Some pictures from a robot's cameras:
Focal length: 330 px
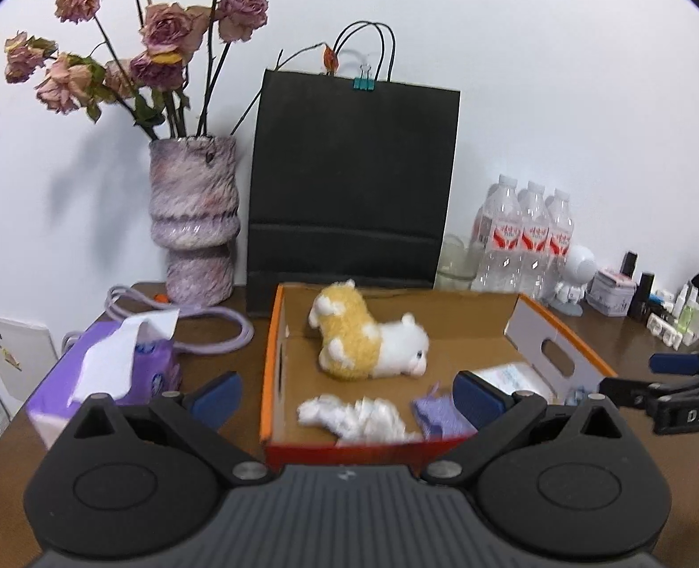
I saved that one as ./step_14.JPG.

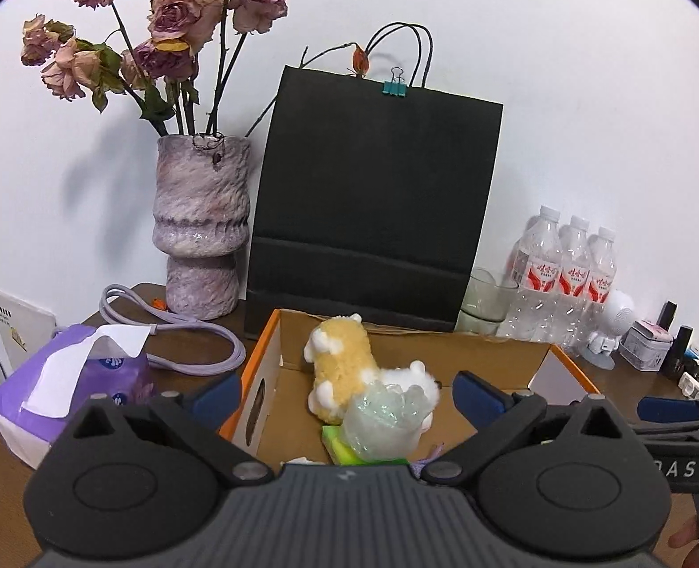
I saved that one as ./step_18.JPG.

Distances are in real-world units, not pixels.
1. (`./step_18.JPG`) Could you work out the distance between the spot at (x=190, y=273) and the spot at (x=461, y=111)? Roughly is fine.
roughly 381 millimetres
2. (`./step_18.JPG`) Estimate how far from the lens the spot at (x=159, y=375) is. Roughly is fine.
roughly 302 millimetres
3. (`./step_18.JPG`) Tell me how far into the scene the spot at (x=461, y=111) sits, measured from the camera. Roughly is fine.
roughly 315 millimetres
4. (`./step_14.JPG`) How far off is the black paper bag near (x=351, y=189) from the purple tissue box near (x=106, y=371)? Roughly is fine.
roughly 336 millimetres
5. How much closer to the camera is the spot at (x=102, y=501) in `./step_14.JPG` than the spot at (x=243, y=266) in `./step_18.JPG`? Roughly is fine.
435 millimetres
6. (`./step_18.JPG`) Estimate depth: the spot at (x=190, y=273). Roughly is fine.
roughly 396 millimetres
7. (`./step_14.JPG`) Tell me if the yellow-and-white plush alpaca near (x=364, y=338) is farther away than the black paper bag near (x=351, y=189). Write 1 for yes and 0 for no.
0
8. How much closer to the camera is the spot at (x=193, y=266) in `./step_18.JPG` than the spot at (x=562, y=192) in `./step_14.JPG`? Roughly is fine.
109 millimetres
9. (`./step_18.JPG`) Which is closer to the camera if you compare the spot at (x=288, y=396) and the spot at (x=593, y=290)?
the spot at (x=288, y=396)
